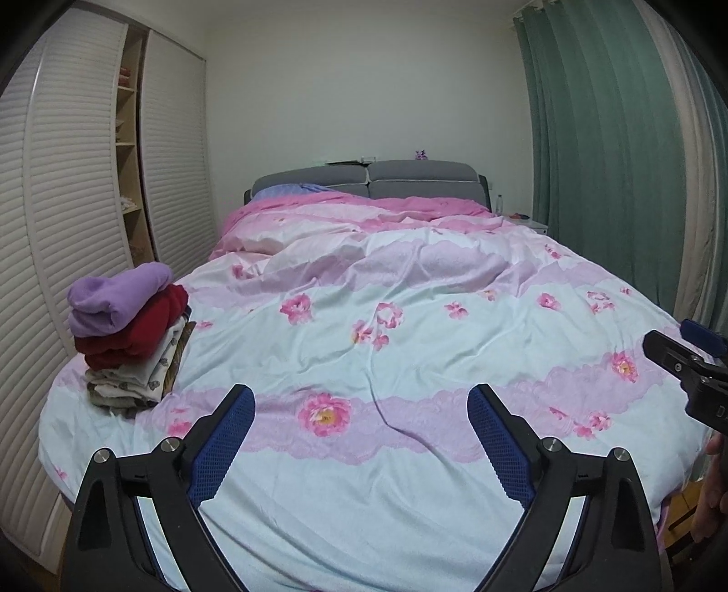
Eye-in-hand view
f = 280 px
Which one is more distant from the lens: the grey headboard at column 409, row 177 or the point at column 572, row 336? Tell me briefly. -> Probably the grey headboard at column 409, row 177.
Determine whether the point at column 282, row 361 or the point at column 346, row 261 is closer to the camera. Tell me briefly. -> The point at column 282, row 361 is the nearer one.
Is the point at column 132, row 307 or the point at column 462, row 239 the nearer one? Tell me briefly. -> The closer one is the point at column 132, row 307.
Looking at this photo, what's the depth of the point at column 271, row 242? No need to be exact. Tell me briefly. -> About 81 centimeters from the camera.
